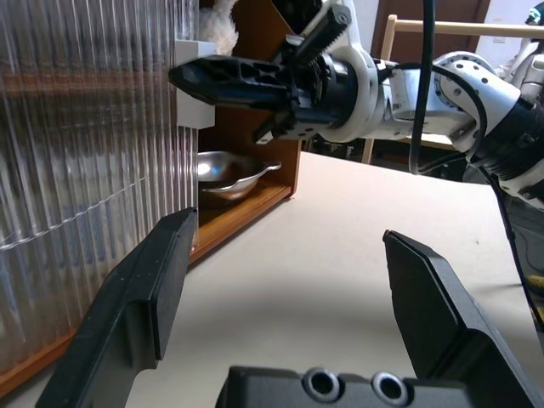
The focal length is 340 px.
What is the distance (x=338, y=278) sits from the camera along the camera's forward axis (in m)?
0.313

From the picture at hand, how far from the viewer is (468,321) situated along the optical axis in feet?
0.225

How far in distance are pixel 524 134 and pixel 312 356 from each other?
0.727 ft

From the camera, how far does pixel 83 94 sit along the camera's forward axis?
0.567 feet

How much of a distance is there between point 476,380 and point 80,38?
0.673ft

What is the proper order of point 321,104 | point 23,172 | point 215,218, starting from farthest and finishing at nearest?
point 215,218, point 321,104, point 23,172

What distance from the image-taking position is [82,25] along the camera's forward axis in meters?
0.163

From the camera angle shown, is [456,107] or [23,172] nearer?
[23,172]

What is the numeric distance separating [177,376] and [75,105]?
166 millimetres

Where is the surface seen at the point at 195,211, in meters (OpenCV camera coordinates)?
(-0.024, 0.002, 0.106)

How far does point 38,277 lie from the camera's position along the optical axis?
17.5cm

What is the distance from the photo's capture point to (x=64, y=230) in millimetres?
182

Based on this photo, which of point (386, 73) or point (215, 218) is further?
point (215, 218)

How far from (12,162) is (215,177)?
0.298 meters

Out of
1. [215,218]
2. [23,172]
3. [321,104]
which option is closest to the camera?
[23,172]

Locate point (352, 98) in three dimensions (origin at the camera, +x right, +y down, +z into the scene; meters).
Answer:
(0.055, -0.073, 0.229)

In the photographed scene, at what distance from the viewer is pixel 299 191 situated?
0.507 m

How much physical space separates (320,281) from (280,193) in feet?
0.551

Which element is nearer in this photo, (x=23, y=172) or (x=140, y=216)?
(x=23, y=172)

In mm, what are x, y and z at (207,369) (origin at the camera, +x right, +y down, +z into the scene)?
(-41, 105, 214)

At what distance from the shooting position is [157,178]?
0.233m

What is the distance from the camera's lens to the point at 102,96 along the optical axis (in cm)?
18.2

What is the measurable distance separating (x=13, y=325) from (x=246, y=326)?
0.144 meters
